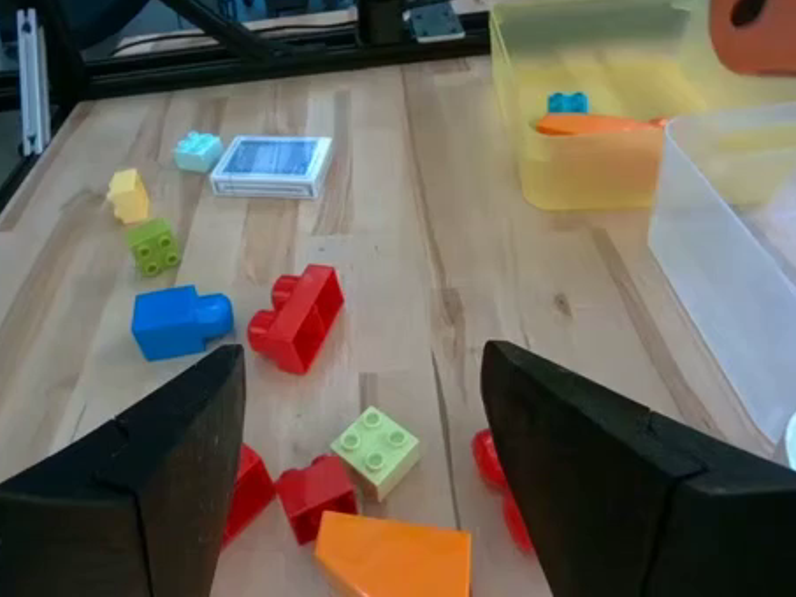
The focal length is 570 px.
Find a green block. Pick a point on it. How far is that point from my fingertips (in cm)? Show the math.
Where the fingertips would meet: at (376, 375), depth ~ 10.9 cm
Green block: at (378, 446), depth ~ 27.9 cm
Ahead = object depth - fingertip depth = 27.9 - 10.9 = 17.0 cm
Right of the fingertips ~ 1.7 cm
Down from the fingertips ~ 6.4 cm
Total distance = sqrt(ahead**2 + right**2 + down**2) = sqrt(17.0**2 + 1.7**2 + 6.4**2) = 18.2 cm
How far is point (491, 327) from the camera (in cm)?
34.8
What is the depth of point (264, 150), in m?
0.504
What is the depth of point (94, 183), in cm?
53.2
